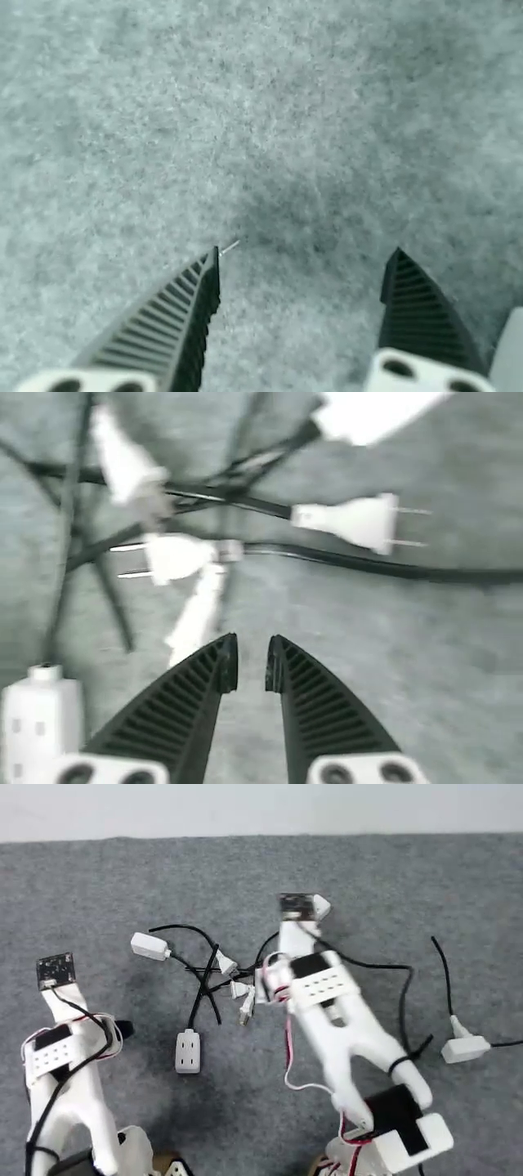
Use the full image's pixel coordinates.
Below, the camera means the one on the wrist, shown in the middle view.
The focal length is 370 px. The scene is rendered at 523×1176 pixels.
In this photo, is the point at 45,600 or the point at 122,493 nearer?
the point at 122,493

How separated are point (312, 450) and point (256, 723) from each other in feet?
0.441

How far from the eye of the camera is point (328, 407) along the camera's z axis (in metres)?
0.163

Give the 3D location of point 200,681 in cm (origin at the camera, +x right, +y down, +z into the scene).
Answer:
(-1.6, 2.7, 10.4)

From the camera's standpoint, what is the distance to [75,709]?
196mm

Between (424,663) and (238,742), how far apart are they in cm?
9.9

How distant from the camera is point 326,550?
0.171 meters

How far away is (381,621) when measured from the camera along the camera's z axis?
6.75 inches

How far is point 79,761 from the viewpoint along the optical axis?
0.237 feet

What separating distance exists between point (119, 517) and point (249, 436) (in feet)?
0.250

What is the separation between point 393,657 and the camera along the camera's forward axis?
0.566ft

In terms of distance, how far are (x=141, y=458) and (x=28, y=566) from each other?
0.294 feet

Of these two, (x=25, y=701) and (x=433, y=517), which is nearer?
(x=433, y=517)

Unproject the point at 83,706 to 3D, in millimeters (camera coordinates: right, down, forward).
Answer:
(-95, 66, 202)

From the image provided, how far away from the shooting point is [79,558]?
0.636ft

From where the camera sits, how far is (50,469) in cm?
18.9

